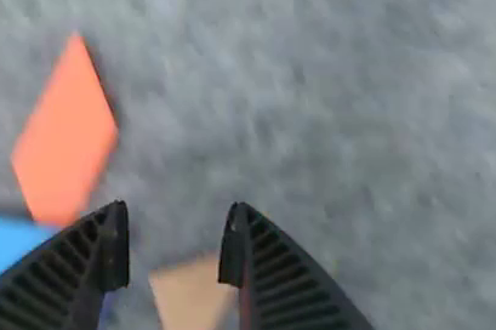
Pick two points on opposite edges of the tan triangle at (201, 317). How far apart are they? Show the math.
True size ~ 2.1 cm
Opposite edges: (163, 329), (228, 309)
Size in the image = sqrt((228 - 163)**2 + (329 - 309)**2) = 68 px
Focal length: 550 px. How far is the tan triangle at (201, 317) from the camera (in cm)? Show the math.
Distance from the camera = focal length * true size / size in the image = 550 * 2.1 / 68 = 17.0 cm
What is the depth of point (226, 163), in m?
0.186
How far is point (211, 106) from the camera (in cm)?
18.8
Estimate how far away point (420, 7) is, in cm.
20.1
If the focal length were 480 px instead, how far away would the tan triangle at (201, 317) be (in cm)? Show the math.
Distance from the camera = focal length * true size / size in the image = 480 * 2.1 / 68 = 14.8 cm
